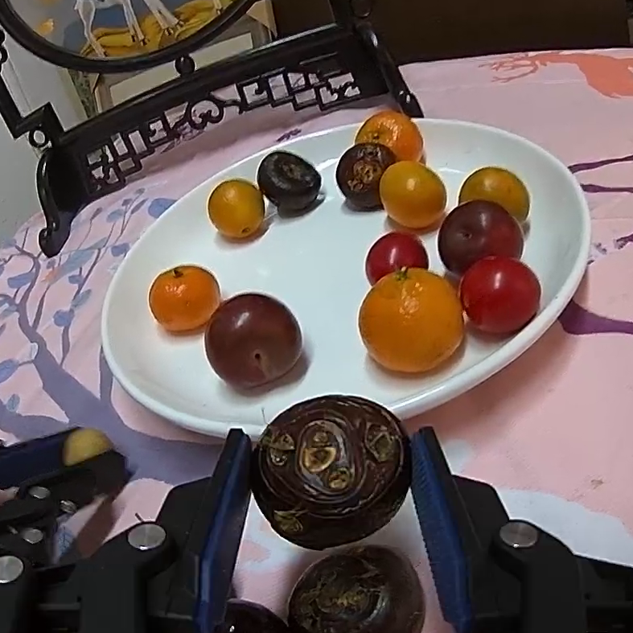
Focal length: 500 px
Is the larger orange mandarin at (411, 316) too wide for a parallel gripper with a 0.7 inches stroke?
yes

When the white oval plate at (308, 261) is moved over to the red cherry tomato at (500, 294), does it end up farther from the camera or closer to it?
closer

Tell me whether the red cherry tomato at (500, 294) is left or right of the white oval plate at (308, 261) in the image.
right

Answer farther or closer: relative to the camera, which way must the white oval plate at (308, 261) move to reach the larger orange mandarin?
closer

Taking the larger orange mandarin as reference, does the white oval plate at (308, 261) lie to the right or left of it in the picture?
left

